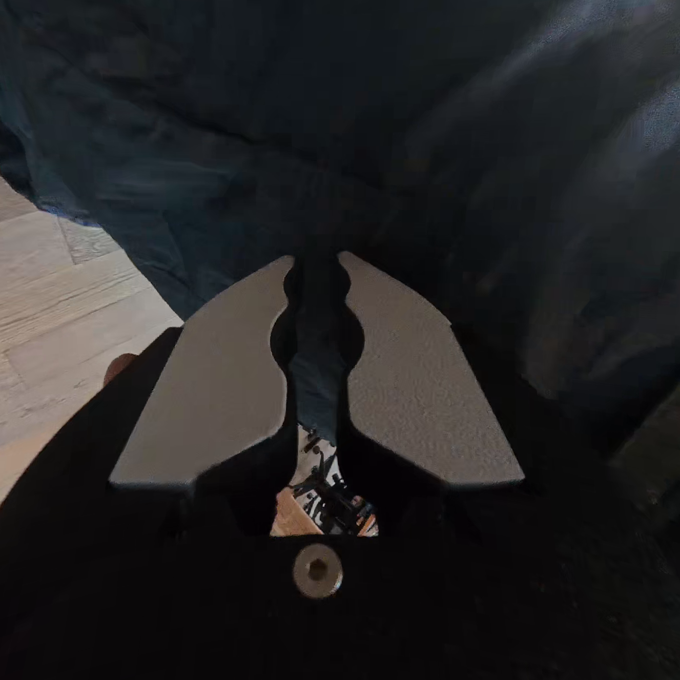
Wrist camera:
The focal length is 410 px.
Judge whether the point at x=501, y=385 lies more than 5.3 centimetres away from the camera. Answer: Yep.
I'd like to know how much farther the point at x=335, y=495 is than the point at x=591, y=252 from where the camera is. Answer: The front-to-back separation from the point at x=591, y=252 back to the point at x=335, y=495 is 254.6 centimetres.
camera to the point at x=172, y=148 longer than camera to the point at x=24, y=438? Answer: Nope.
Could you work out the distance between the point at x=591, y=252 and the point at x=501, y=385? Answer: The Euclidean distance from the point at x=591, y=252 to the point at x=501, y=385 measures 6.3 centimetres.
